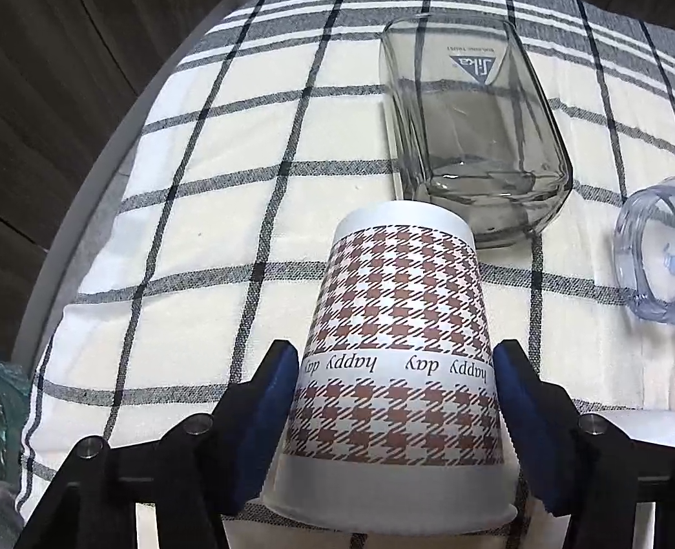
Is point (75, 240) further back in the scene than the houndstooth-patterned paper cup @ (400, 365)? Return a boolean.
true
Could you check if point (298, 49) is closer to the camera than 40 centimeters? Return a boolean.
true
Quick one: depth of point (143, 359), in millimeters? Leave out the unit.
163
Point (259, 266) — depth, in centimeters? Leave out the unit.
17.1
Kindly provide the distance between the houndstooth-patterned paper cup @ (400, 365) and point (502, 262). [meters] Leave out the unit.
0.092
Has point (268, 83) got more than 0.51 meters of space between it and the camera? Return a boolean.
false
